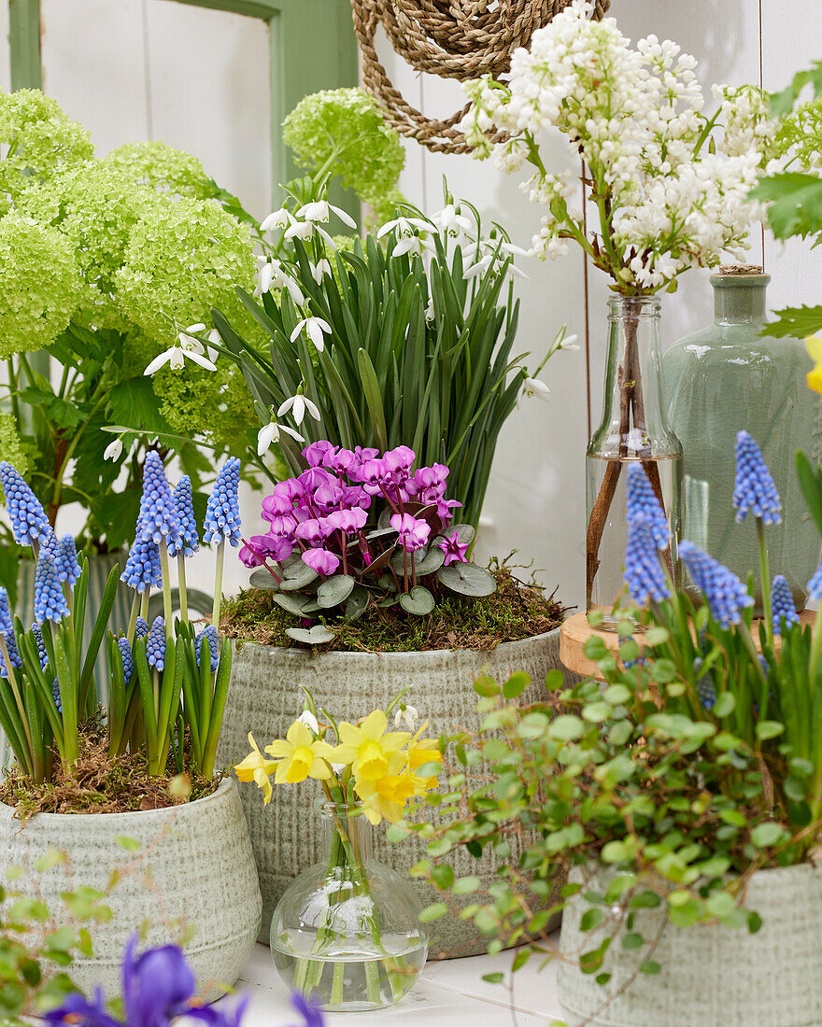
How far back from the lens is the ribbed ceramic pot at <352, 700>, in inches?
49.0 in

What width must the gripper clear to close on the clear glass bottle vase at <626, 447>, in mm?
71 mm

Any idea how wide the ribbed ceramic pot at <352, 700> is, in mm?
274 mm

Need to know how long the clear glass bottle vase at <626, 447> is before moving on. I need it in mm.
253 mm

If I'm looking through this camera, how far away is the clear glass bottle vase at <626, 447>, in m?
1.264 m

